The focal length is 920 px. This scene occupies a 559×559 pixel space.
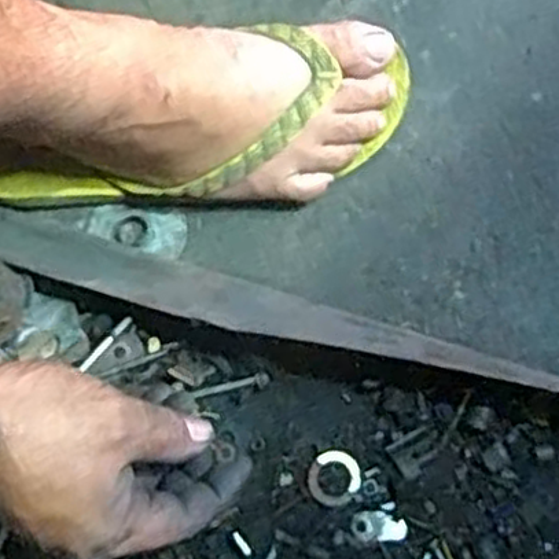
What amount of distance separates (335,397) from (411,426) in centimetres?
4.7

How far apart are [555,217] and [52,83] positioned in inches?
12.42

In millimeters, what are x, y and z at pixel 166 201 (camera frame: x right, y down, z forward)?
(-71, -51, 603)

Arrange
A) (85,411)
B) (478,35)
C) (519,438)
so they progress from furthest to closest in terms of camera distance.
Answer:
(478,35) > (519,438) > (85,411)

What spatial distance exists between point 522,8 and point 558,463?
0.302m

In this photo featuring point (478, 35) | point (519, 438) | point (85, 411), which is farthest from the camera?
point (478, 35)

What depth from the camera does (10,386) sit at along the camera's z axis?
0.425m

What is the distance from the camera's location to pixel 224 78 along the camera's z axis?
20.73 inches

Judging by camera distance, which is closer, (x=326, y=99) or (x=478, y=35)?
(x=326, y=99)

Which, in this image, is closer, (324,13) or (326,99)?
(326,99)

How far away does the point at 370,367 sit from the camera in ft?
1.806

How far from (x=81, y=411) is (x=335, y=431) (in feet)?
0.561

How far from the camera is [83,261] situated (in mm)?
570

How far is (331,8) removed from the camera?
0.619 metres

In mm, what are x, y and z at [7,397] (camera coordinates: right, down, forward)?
(-115, 50, 421)

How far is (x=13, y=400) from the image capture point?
421mm

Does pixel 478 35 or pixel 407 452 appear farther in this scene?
pixel 478 35

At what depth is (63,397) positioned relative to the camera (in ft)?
1.407

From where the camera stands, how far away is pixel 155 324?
0.563 m

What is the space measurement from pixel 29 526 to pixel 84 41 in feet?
0.767

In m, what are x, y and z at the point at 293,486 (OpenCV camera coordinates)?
(0.009, 0.118, 0.543)

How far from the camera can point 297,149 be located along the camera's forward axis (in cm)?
55.1

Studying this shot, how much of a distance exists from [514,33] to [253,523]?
13.95 inches
